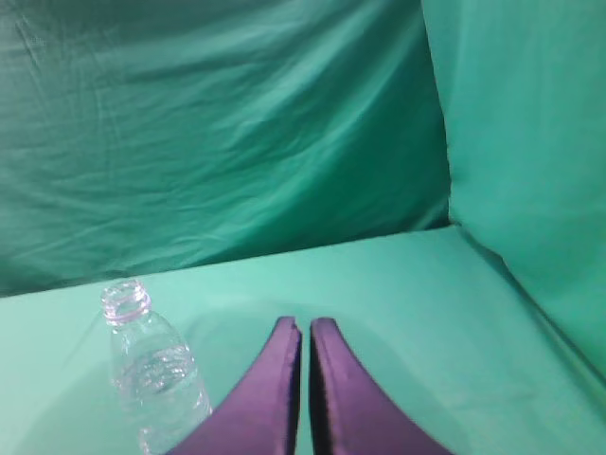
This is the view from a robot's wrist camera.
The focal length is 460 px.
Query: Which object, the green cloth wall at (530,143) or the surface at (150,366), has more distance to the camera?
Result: green cloth wall at (530,143)
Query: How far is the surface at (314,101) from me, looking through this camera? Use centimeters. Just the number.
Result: 68.6
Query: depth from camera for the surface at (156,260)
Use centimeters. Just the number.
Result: 77.9
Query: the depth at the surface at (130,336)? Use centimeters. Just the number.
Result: 32.2
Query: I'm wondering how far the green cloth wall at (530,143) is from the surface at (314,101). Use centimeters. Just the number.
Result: 33.9
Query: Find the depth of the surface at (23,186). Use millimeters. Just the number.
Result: 744
